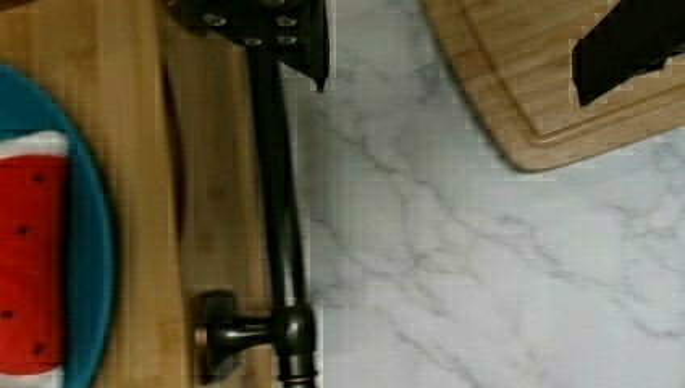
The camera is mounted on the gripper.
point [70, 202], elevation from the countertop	0.147 meters.
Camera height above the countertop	0.372 meters.
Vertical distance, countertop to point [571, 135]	0.015 meters.
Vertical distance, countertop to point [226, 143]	0.046 meters.
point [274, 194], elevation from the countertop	0.091 meters.
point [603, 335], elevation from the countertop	0.000 meters.
